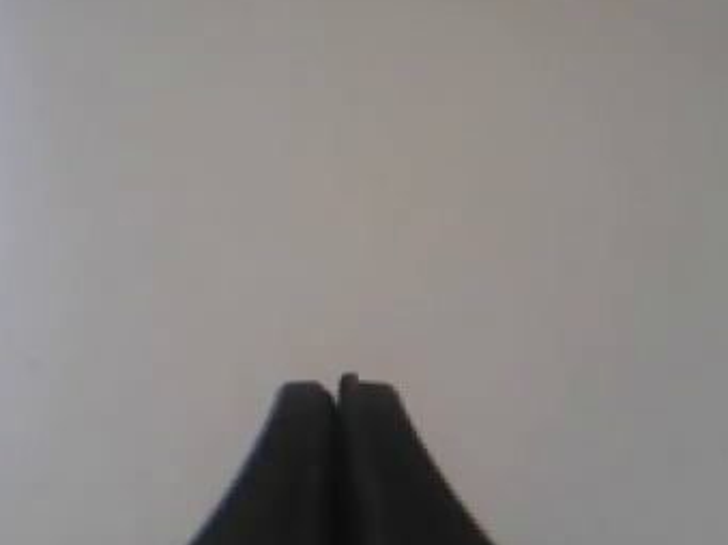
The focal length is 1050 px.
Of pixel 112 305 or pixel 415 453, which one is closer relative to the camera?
pixel 415 453

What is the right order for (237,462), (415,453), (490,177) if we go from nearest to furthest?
(415,453)
(237,462)
(490,177)

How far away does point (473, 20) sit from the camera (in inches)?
16.81

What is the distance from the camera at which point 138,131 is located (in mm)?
360

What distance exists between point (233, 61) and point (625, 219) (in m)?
0.16

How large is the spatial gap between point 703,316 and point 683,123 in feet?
0.32

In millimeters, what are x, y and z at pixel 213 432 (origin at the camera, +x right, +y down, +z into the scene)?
(-39, 41, 275)

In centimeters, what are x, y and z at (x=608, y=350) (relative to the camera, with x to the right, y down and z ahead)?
(6.9, 2.2, 30.6)

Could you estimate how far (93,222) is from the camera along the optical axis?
1.071 feet

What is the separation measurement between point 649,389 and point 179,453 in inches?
5.04

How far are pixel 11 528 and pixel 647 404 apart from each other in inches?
6.52

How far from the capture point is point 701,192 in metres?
0.36

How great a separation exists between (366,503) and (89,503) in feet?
0.60

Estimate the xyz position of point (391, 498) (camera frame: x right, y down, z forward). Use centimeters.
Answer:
(0.2, 1.9, 9.1)

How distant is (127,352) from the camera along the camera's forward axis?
0.29 metres

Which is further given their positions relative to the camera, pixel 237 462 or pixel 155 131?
pixel 155 131

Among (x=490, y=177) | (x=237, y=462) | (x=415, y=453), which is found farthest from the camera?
(x=490, y=177)

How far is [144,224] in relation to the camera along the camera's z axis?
327 mm

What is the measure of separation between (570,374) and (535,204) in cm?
7.0

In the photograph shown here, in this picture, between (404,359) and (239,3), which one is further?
(239,3)

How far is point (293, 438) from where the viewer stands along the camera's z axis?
0.10 metres

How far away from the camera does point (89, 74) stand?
382mm

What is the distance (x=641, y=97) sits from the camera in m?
0.40
